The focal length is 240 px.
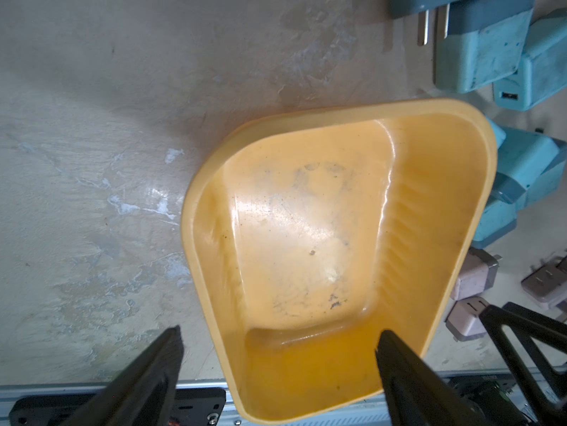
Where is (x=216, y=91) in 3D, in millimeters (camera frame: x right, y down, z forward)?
(-39, -67, 138)

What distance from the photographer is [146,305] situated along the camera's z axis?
0.204 m

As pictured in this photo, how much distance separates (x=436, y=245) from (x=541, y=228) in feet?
0.725

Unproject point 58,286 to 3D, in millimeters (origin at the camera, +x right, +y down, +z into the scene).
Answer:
(-167, 51, 179)

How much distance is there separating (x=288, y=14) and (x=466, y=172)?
0.128 metres

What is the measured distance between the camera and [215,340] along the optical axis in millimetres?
140

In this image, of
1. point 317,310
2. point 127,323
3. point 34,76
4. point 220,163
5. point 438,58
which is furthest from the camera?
point 317,310

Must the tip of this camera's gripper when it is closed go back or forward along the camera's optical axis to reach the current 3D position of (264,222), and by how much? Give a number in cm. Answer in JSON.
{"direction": "forward", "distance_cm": 8.9}

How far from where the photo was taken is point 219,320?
140 millimetres

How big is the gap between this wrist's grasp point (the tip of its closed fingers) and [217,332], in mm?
58

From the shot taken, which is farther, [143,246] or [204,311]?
[143,246]

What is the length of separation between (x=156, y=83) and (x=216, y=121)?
3.6cm

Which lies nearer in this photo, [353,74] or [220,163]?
[220,163]

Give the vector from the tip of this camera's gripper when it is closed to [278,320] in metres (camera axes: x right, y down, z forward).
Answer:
(-0.006, 0.052, 0.145)

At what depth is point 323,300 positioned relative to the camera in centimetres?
24.0

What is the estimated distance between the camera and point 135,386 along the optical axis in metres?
0.067

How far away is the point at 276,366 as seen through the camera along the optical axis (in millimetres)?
240

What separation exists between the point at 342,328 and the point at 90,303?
234 millimetres

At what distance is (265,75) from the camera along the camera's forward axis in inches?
5.46

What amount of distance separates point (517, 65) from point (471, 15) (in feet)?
0.160

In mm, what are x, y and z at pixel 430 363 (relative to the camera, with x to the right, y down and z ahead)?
(233, 224, 381)

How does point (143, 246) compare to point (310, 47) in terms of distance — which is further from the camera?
point (143, 246)

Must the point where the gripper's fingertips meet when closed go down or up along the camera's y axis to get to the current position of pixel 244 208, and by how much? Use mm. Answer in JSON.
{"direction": "up", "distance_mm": 52}

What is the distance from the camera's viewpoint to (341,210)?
193mm

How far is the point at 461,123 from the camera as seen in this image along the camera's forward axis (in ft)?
0.364

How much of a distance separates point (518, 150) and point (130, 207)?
0.275m

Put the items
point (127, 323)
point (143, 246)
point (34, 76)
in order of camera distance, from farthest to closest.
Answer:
point (127, 323)
point (143, 246)
point (34, 76)
